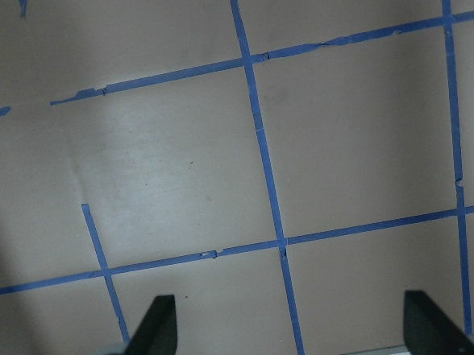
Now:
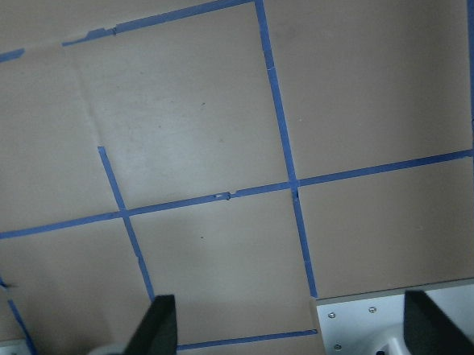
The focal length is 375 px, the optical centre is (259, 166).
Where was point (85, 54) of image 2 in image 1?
[72, 112]
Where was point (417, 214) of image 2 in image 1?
[404, 272]
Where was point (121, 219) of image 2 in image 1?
[102, 278]
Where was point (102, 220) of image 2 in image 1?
[83, 279]
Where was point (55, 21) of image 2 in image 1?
[43, 80]
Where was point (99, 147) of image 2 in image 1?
[83, 205]
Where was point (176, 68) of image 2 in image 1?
[165, 128]
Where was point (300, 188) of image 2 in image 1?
[288, 247]
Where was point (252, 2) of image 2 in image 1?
[242, 67]
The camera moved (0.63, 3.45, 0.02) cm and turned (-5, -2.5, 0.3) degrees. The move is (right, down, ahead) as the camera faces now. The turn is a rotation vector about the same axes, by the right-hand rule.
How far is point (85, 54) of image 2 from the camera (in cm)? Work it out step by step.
Match in image 1: (72, 112)
Lens distortion: small
Corrected for the turn = (72, 112) rotated by (5, 2.5, -0.3) degrees = (89, 81)
Disparity in y = 81 - 54 = 27 px
Pixels from centre = 81 - 166 = -85 px
Depth = (focal length * move down - pixels from centre * move ahead) / disparity = (375 * 3.45 - (-85) * 0.02) / 27 = (1293.75 - (-1.7)) / 27 = 1295.45 / 27 = 48.0 cm
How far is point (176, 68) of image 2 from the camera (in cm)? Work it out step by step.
Match in image 1: (165, 128)
Lens distortion: small
Corrected for the turn = (165, 128) rotated by (5, 2.5, -0.3) degrees = (181, 96)
Disparity in y = 96 - 68 = 28 px
Pixels from centre = 96 - 166 = -70 px
Depth = (focal length * move down - pixels from centre * move ahead) / disparity = (375 * 3.45 - (-70) * 0.02) / 28 = (1293.75 - (-1.4)) / 28 = 1295.15 / 28 = 46.3 cm
